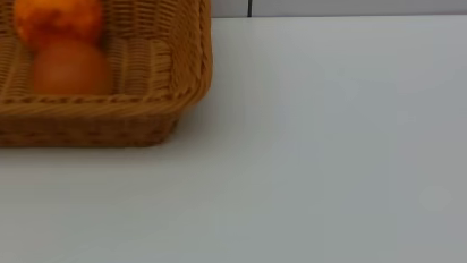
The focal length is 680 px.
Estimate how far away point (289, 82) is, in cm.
60.8
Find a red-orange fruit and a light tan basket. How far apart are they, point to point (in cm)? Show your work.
Red-orange fruit: at (71, 69), depth ≈ 53.1 cm
Light tan basket: at (9, 126), depth ≈ 51.7 cm
Difference in the image plane ≈ 6.4 cm
Depth difference = 53.1 − 51.7 = 1.4 cm
Distance = √(difference in the image plane² + depth difference²) = √(6.4² + 1.4²) = 6.6 cm
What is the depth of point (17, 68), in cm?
61.6
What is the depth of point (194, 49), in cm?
54.9
